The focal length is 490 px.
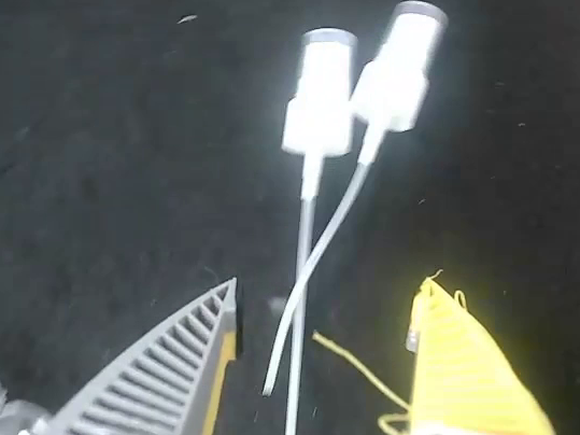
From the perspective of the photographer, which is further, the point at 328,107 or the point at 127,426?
the point at 328,107

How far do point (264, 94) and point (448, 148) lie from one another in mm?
76

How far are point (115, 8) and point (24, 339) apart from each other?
5.58 inches

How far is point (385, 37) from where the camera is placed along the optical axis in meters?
0.20

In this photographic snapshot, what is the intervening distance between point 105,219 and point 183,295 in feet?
0.15

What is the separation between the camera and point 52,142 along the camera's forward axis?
205mm

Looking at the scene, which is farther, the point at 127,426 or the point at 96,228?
the point at 96,228

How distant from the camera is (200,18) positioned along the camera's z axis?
0.664 ft

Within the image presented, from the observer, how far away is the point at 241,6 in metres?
0.20

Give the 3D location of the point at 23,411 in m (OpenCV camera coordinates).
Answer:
(-0.101, 0.073, 0.185)

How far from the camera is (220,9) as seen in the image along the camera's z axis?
0.20 metres

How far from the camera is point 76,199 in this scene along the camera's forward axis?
203 mm

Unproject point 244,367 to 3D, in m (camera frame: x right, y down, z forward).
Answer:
(-0.018, 0.060, 0.195)

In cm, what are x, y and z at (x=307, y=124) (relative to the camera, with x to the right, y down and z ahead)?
(0.7, -3.6, 19.0)

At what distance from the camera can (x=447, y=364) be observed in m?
0.10

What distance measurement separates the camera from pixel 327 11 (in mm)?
199

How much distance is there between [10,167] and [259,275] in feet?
0.37

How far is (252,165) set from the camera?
0.650 feet

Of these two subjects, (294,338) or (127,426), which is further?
(294,338)

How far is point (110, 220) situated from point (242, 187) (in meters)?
0.06

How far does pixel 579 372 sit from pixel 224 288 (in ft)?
0.49
